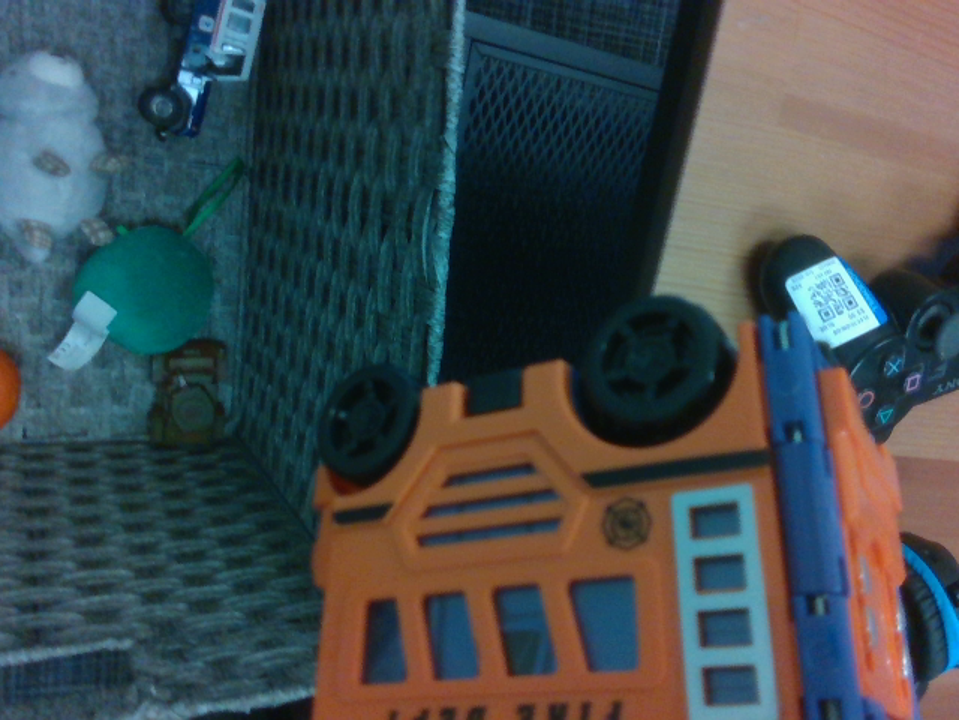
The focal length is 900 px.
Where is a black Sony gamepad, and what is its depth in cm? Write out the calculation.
Pixel: (890, 329)
Opposite edges: (809, 235), (942, 394)
Size in pixels = √((942 − 809)² + (394 − 235)²) = 207 px
True size ≈ 9.0 cm
Distance from the camera = focal length × true size ÷ size in pixels = 900 × 9.0 ÷ 207 = 39.1 cm
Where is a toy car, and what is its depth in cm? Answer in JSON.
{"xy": [221, 26], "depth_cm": 68.3}
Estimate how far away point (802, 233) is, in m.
0.401
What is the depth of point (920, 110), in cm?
40.8
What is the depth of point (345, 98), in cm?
57.3
